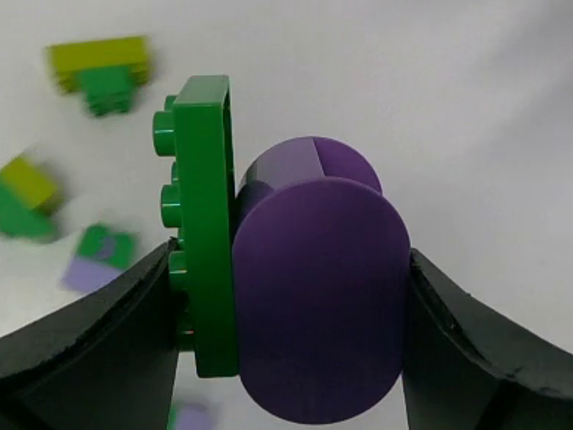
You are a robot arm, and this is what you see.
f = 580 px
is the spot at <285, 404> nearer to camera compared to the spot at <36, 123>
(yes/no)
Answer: Yes.
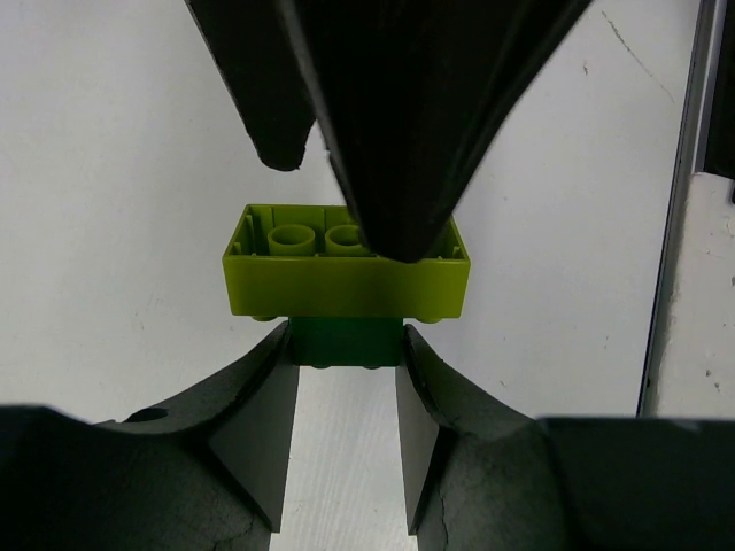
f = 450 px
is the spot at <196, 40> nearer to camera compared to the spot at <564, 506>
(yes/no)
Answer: No.
